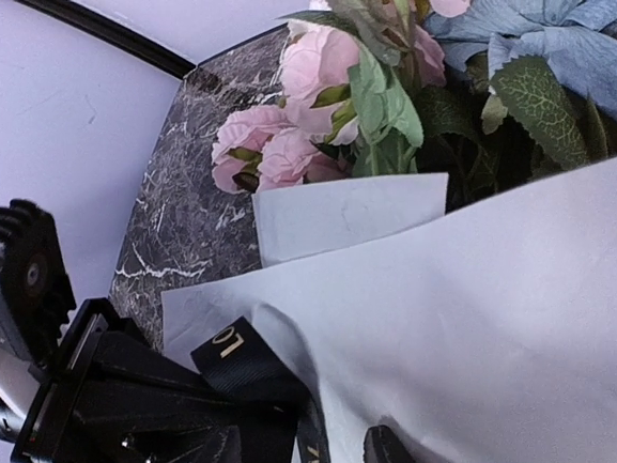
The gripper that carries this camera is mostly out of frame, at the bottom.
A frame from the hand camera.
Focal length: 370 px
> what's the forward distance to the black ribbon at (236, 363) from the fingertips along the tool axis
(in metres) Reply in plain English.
Measured along the approach axis, the fingertips are short of the black ribbon at (236, 363) by 0.040 metres.
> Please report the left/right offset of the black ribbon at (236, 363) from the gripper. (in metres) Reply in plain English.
The sideways correction needed to align the end effector with the black ribbon at (236, 363) is 0.025 metres to the left.
